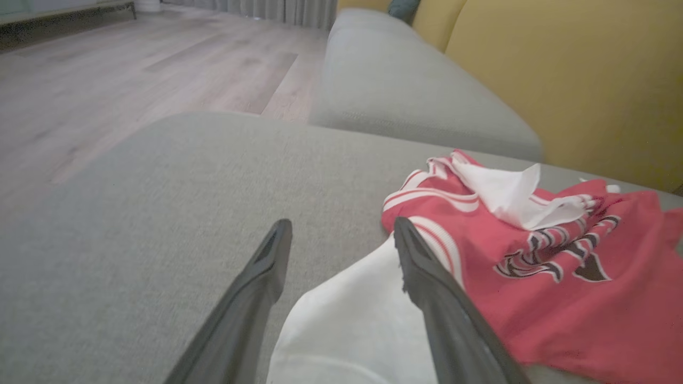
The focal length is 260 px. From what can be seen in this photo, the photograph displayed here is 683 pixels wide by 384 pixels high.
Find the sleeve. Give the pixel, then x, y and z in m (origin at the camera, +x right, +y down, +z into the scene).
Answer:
[351,315], at (0.006, 0.064, 0.148)

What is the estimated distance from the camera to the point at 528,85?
74.0 cm

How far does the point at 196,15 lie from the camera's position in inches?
105.60

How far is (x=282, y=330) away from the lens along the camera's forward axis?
0.491ft

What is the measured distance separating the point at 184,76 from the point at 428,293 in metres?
1.729

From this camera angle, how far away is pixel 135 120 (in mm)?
995

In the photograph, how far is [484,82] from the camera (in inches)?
37.87

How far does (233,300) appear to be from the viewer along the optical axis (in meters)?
0.070

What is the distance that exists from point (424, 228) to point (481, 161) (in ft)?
0.937

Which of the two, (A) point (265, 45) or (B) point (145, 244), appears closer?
(B) point (145, 244)

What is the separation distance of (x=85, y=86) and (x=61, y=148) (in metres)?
0.556

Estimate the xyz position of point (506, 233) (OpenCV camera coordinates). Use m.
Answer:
(0.132, 0.025, 0.207)

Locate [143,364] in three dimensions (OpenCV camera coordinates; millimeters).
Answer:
(-110, 89, 139)

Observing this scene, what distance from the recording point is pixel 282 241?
0.093m

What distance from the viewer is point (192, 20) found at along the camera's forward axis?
2493mm

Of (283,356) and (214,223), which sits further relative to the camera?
(214,223)

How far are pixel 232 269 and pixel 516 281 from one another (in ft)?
0.684

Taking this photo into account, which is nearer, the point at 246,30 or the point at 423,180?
the point at 423,180
